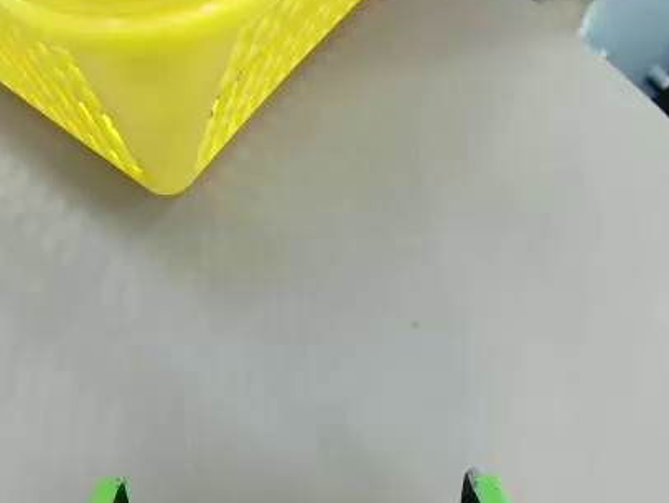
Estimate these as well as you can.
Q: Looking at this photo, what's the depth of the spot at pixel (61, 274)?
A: 244 mm
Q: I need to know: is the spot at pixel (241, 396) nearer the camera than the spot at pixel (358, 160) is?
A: yes
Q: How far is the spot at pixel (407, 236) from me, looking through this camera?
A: 280 mm
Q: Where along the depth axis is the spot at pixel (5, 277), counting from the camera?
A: 238 mm
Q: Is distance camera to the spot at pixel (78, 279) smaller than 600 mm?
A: yes
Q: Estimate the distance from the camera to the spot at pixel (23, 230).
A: 245 mm
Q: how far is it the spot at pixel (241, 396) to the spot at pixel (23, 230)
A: 124 mm
